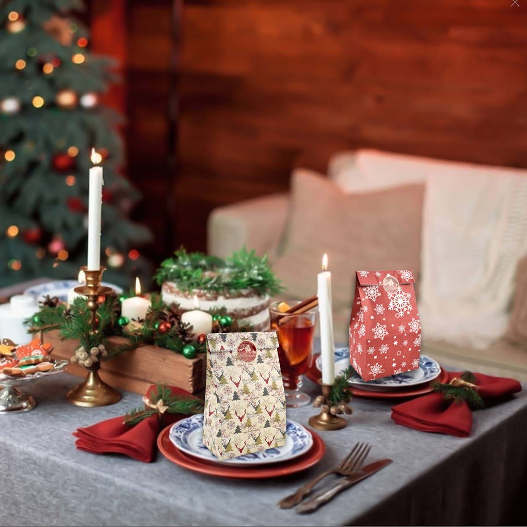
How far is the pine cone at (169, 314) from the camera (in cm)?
223.2
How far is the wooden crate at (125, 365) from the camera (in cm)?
216.5
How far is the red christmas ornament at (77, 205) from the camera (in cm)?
482.4
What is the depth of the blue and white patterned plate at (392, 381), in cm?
221.6
